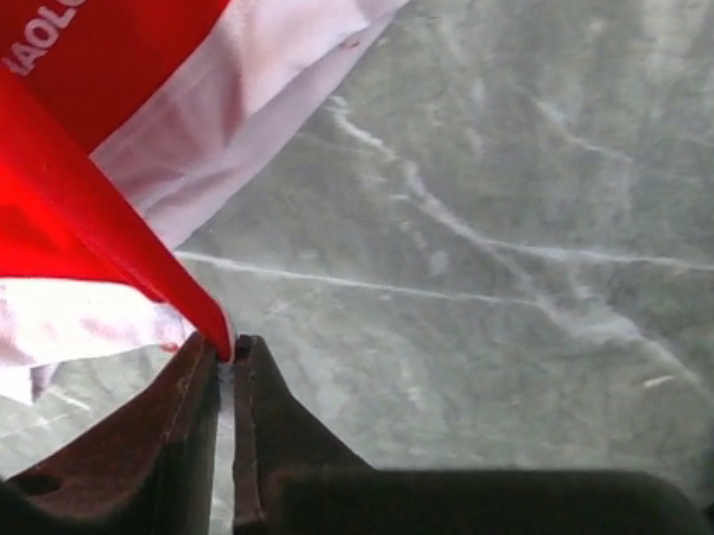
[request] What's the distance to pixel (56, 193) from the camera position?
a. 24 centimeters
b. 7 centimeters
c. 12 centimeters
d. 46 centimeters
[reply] c
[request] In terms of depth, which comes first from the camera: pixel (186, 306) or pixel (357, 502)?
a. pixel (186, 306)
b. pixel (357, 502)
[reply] b
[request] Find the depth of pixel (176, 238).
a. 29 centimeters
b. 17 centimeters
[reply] b
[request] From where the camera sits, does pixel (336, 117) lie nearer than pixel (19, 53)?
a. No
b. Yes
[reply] a
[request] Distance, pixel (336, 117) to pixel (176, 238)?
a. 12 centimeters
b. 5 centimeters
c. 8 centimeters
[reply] b
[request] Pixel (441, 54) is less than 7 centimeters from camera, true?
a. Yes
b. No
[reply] b
